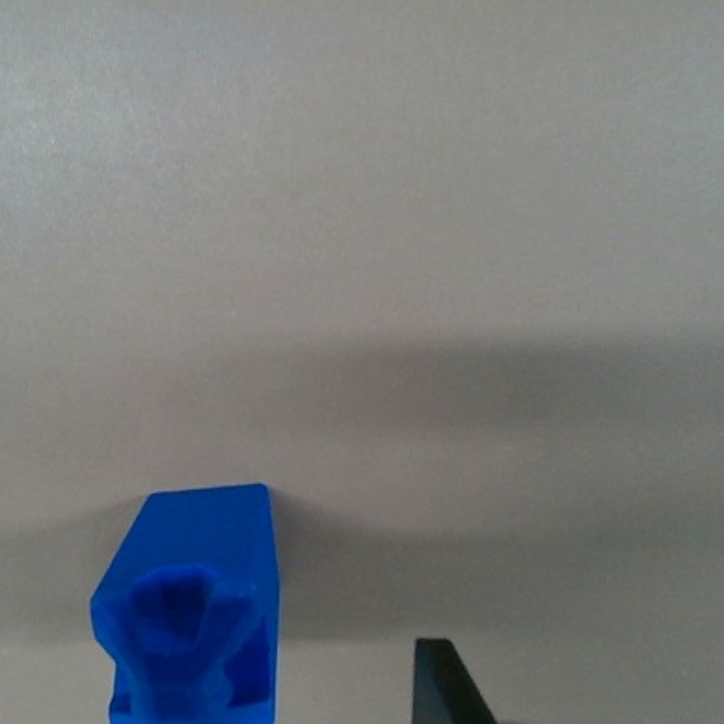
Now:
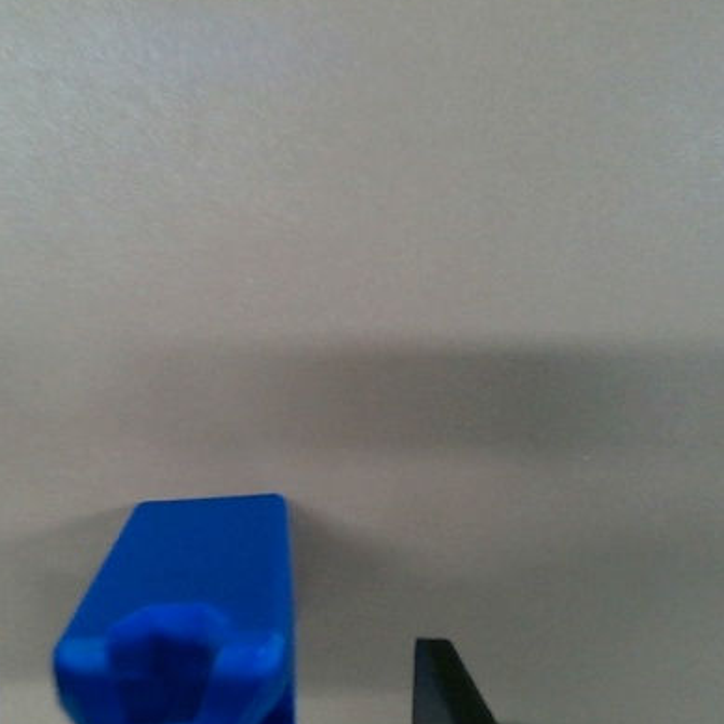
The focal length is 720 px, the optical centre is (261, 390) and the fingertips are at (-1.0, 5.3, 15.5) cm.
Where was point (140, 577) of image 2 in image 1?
[152, 548]
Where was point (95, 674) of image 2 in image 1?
[122, 614]
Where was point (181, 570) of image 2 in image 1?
[184, 542]
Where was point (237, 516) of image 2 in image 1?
[230, 501]
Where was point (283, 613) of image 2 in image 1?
[262, 570]
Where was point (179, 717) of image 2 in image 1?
[183, 641]
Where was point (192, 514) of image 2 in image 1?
[193, 501]
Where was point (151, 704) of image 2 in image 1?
[162, 634]
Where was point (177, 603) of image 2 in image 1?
[180, 565]
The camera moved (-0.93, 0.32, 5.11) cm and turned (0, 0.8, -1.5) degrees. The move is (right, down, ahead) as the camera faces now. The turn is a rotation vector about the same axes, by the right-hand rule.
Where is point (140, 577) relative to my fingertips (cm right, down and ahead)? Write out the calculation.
Same point in image 1: (152, 548)
Lens distortion: small
With the camera's turn undone = (152, 548) rotated by (0, -0.8, 1.5) degrees = (138, 545)
Parallax in y = 545 - 577 = -32 px
Pixels from centre = 545 - 390 = 155 px
Depth = (focal length · move down - pixels from centre · move ahead) / parallax = (720 · 0.32 - 155 · 5.11) / (-32) = (230.4 - 792.05) / (-32) = -561.65 / (-32) = 17.6 cm
Right of the camera = (x - centre x) · depth / focal length = (140 - 261) · 17.6 / 720 = -3.0 cm
Down from the camera = (y - centre y) · depth / focal length = (577 - 390) · 17.6 / 720 = 4.6 cm
Offset = (right, down, depth) - fingertips = (-3.0, 4.6, 17.6) - (-1.0, 5.3, 15.5) = (-2.0, -0.7, 2.1) cm
If I closed now, would that point be between the fingertips? no
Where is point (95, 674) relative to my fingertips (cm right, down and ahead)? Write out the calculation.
Same point in image 1: (122, 614)
Lens distortion: small
With the camera's turn undone = (122, 614) rotated by (0, -0.8, 1.5) degrees = (106, 611)
Parallax in y = 611 - 674 = -63 px
Pixels from centre = 611 - 390 = 221 px
Depth = (focal length · move down - pixels from centre · move ahead) / parallax = (720 · 0.32 - 221 · 5.11) / (-63) = (230.4 - 1129.31) / (-63) = -898.91 / (-63) = 14.3 cm
Right of the camera = (x - centre x) · depth / focal length = (95 - 261) · 14.3 / 720 = -3.3 cm
Down from the camera = (y - centre y) · depth / focal length = (674 - 390) · 14.3 / 720 = 5.6 cm
Offset = (right, down, depth) - fingertips = (-3.3, 5.6, 14.3) - (-1.0, 5.3, 15.5) = (-2.3, 0.3, -1.2) cm
If I closed now, would that point be between the fingertips? maybe
